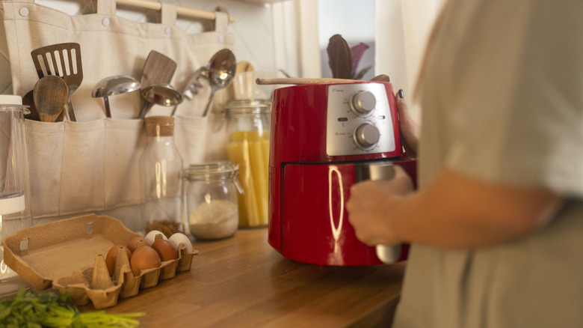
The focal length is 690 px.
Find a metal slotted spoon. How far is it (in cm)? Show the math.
Position in the image: (60, 67)
Opposite edges: (50, 45), (75, 120)
Size in the image = √((75 − 50)² + (120 − 45)²) = 79 px
Physical size ≈ 14.7 cm
Distance from the camera = focal length × physical size ÷ size in the image = 690 × 14.7 ÷ 79 = 128.4 cm
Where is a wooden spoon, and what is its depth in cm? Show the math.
Position in the image: (315, 80)
Opposite edges: (255, 82), (389, 79)
Size in the image = √((389 − 255)² + (82 − 79)²) = 134 px
Physical size ≈ 23.1 cm
Distance from the camera = focal length × physical size ÷ size in the image = 690 × 23.1 ÷ 134 = 118.9 cm
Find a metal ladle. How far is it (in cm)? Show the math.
Position in the image: (220, 73)
Opposite edges: (204, 116), (228, 49)
Size in the image = √((228 − 204)² + (116 − 49)²) = 71 px
Physical size ≈ 15.6 cm
Distance from the camera = focal length × physical size ÷ size in the image = 690 × 15.6 ÷ 71 = 151.6 cm
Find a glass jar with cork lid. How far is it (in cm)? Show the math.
Position in the image: (161, 179)
Opposite edges: (160, 116), (161, 231)
Size in the image = √((161 − 160)² + (231 − 116)²) = 115 px
Physical size ≈ 24.0 cm
Distance from the camera = focal length × physical size ÷ size in the image = 690 × 24.0 ÷ 115 = 144.0 cm
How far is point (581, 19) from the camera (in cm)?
83.9
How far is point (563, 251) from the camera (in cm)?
85.8
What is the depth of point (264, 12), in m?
1.765
